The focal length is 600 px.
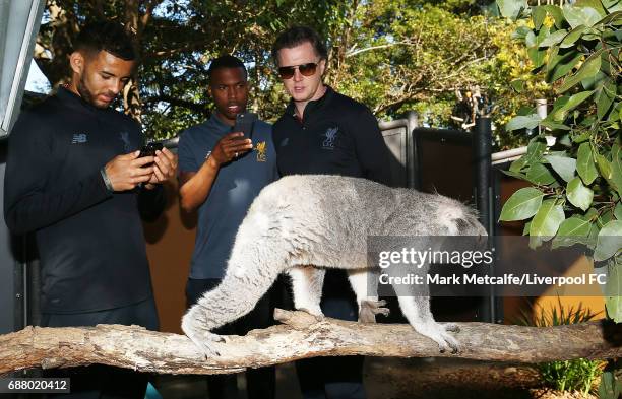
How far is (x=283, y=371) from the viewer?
5414mm

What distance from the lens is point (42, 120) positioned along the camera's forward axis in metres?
2.16

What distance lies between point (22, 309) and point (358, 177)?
2.51m

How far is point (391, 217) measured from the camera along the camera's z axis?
241cm

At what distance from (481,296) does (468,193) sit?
52.4 inches

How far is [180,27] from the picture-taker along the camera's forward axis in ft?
30.8

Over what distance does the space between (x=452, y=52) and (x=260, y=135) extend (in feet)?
37.2

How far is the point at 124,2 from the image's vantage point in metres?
7.77

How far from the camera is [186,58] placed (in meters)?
10.8

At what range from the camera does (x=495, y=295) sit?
4.49m

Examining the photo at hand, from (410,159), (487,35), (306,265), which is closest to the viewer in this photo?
(306,265)

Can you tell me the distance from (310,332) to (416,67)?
1195 cm

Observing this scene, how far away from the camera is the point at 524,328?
2.32 m

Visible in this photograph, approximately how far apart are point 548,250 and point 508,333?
312cm

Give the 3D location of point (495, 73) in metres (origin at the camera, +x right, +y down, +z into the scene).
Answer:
(3.86, -2.64, 12.53)

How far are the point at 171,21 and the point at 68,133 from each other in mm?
7788

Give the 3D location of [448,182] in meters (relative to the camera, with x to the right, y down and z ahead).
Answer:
(1.26, -0.16, 5.48)

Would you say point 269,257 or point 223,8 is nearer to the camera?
point 269,257

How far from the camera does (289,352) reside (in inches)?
79.9

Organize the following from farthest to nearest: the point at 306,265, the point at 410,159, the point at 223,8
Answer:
the point at 223,8
the point at 410,159
the point at 306,265

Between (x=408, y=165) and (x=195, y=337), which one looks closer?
(x=195, y=337)

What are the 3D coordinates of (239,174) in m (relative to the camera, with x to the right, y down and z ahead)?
(-0.33, -0.12, 2.79)

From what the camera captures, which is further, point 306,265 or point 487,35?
point 487,35
